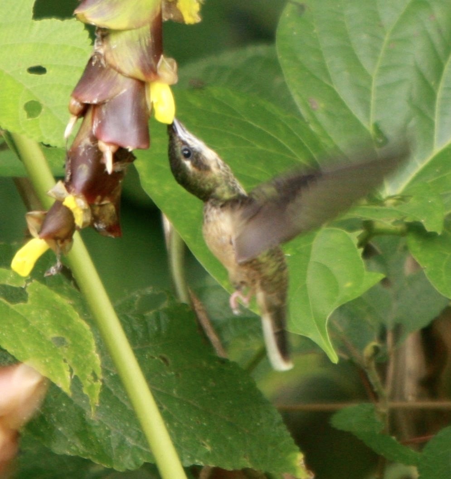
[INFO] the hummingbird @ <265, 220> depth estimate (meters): 0.41
